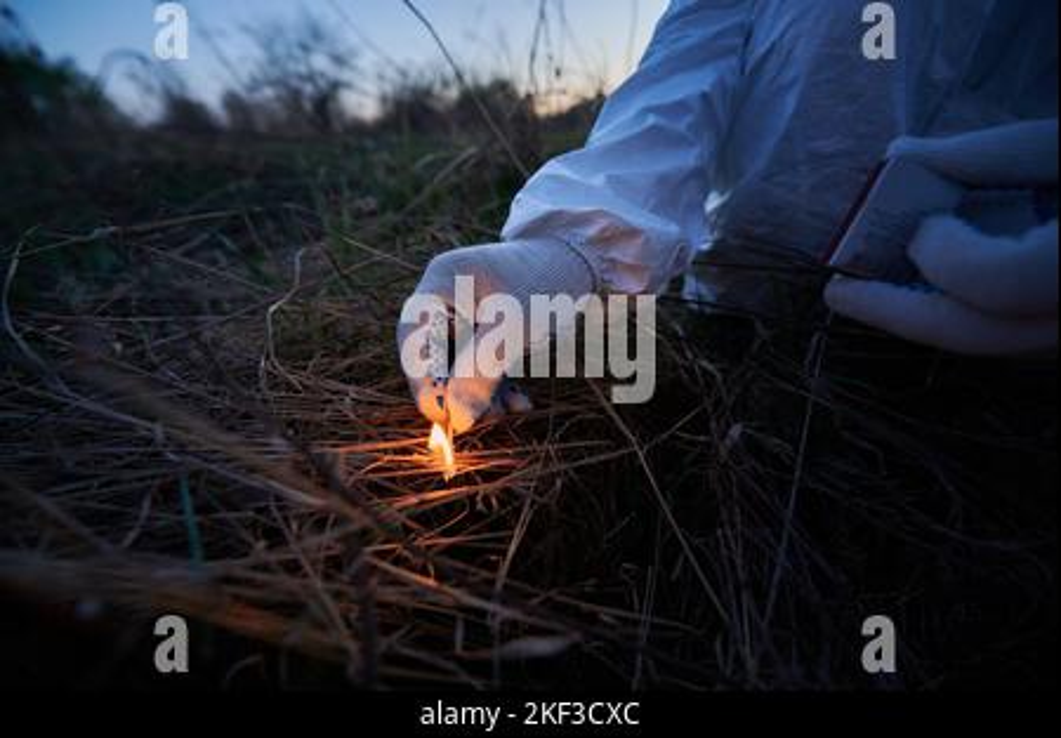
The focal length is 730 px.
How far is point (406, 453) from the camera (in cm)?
52.3
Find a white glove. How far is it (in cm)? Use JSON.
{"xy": [491, 279], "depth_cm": 48.6}
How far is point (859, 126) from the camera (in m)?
0.567
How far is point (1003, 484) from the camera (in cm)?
46.5
